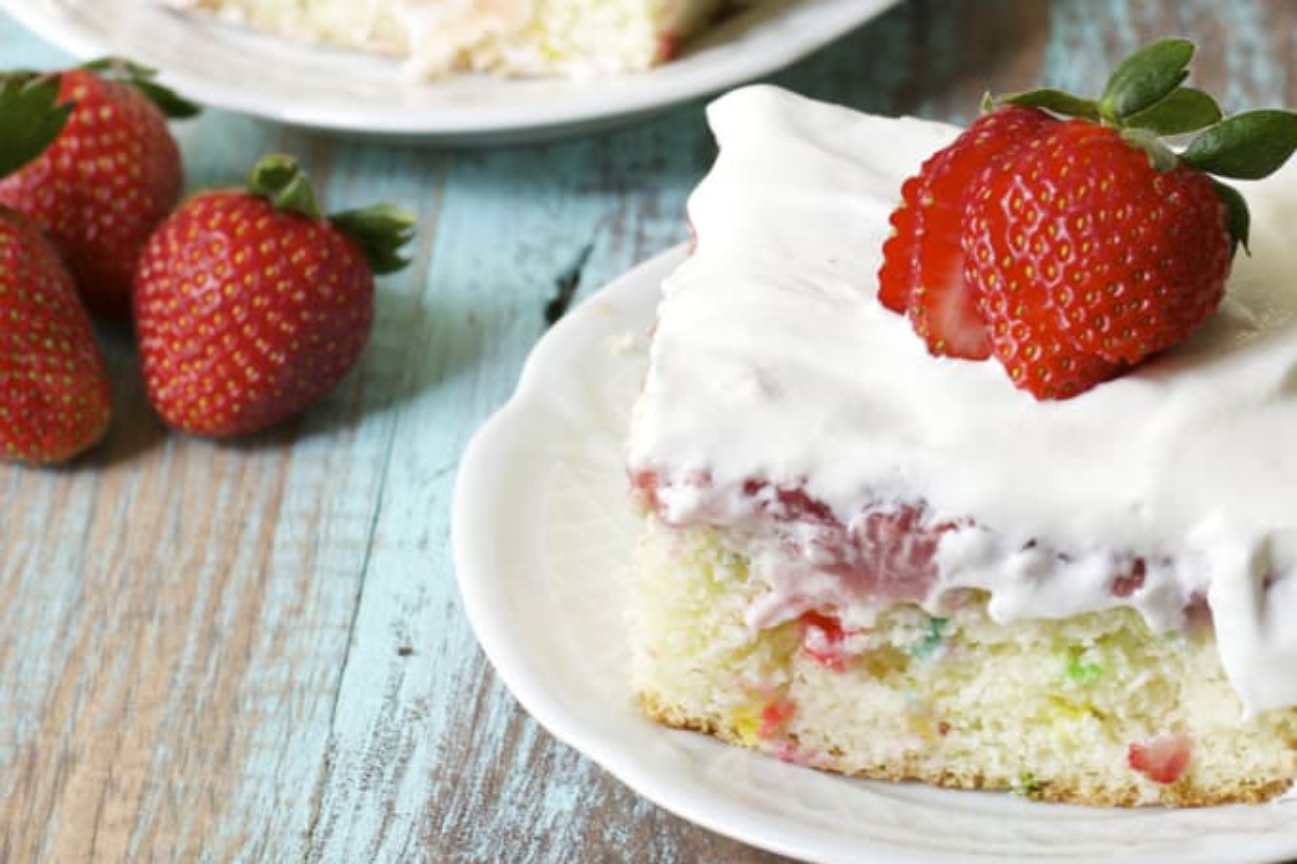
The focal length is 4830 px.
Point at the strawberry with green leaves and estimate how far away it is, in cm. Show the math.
Position in the image: (1080, 226)
Opposite edges: (910, 321), (1284, 111)
Apparent span = √((1284 - 910)² + (321 - 111)²) = 429 px
Actual span ≈ 5.3 cm
Distance from the camera = focal length × actual span / apparent span = 4830 × 5.3 / 429 = 59.7 cm
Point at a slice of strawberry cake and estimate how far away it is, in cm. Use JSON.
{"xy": [1027, 449], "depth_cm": 58.9}
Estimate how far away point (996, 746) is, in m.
0.605
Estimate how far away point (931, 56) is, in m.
0.765
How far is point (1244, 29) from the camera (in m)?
0.768
